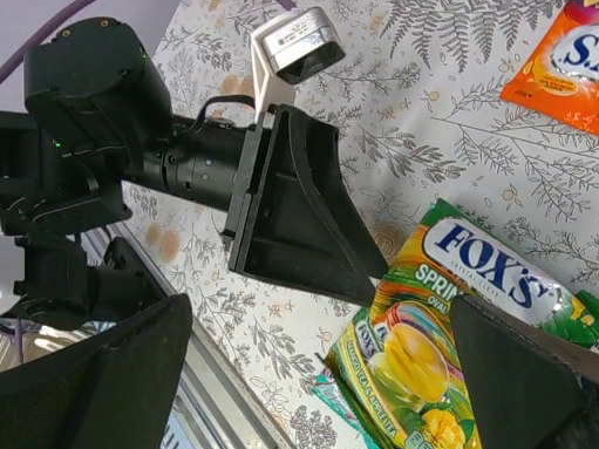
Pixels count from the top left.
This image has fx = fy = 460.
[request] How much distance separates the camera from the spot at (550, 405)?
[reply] ~0.081 metres
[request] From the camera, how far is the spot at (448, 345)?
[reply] ~0.260 metres
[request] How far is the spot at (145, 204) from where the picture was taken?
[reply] ~0.606 metres
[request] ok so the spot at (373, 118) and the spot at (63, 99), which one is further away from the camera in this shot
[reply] the spot at (373, 118)
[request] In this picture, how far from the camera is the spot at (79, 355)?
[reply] ~0.093 metres
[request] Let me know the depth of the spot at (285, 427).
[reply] ~0.385 metres
